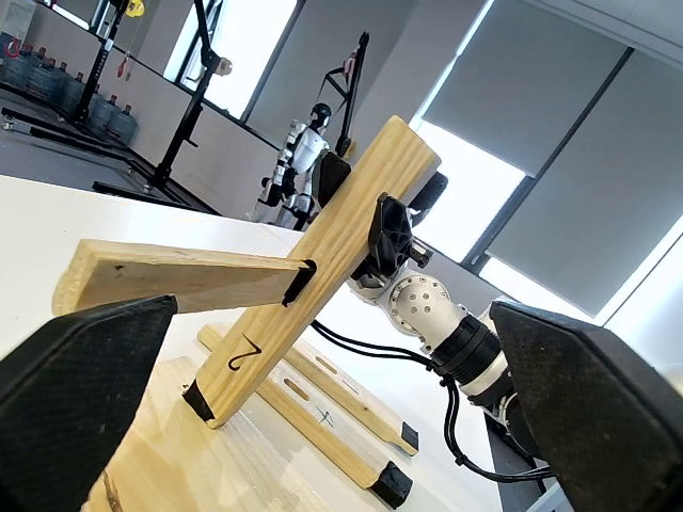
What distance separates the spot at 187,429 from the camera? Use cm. The spot at 187,429 sits about 23.5 cm away.
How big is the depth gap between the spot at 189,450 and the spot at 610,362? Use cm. Looks like 16.5 cm.
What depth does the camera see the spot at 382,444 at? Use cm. Roughly 35.8 cm from the viewpoint.
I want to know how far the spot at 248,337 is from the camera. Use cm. Depth: 23.8 cm.
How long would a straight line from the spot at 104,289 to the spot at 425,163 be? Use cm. About 18.7 cm apart.
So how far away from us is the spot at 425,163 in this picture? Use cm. 21.2 cm from the camera.
